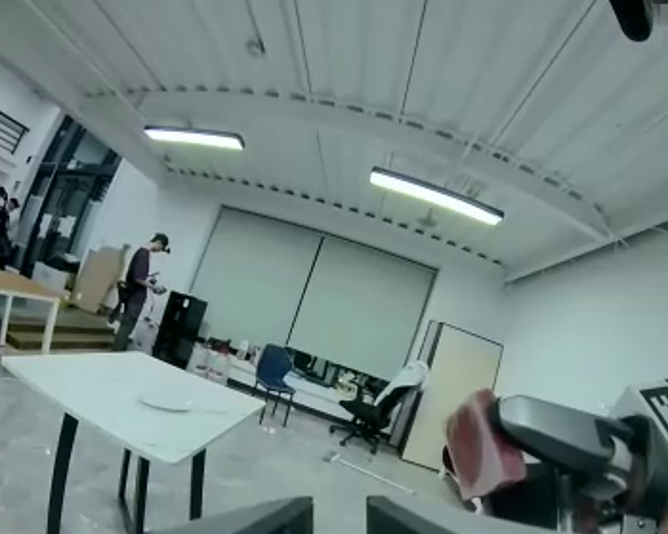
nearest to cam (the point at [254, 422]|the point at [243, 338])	The point at [254, 422]
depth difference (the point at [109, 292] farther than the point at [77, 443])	3.10 meters
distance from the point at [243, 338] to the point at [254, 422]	1.75 meters
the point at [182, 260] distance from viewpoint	4.58 meters
